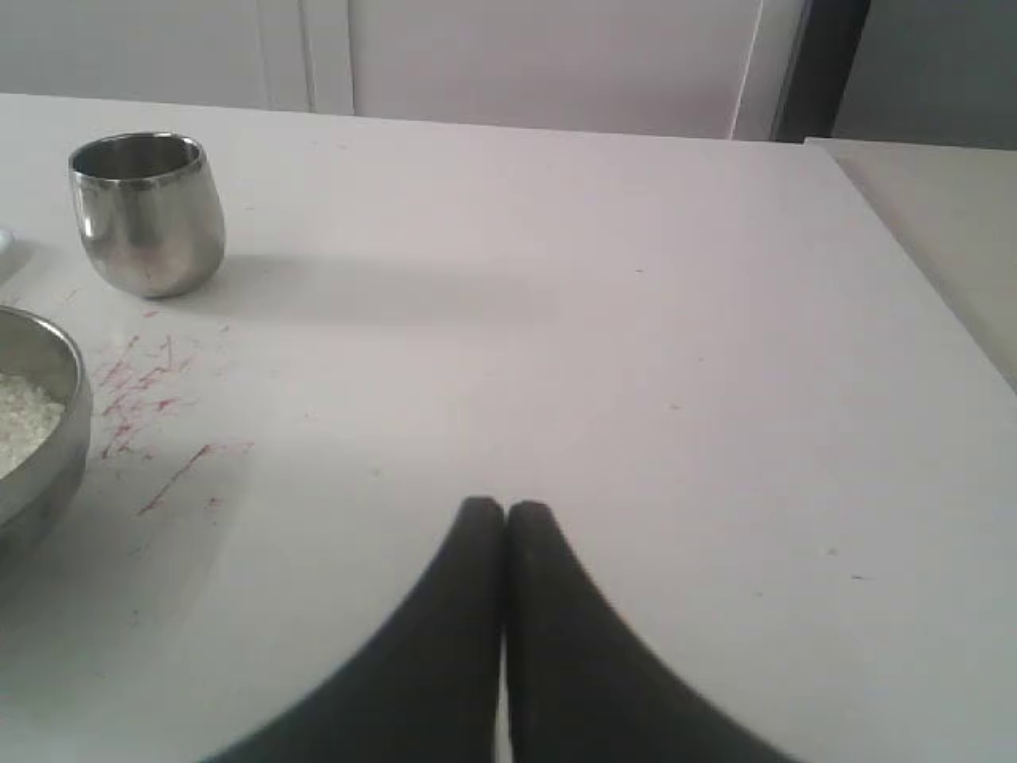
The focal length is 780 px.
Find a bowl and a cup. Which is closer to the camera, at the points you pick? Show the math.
Bowl: pixel (38, 420), depth: about 30.0 cm
Cup: pixel (148, 212), depth: about 41.7 cm
Comparison: 30.0 < 41.7
Closer: bowl
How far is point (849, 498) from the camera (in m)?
0.349
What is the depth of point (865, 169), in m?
0.718
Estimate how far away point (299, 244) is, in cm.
51.3
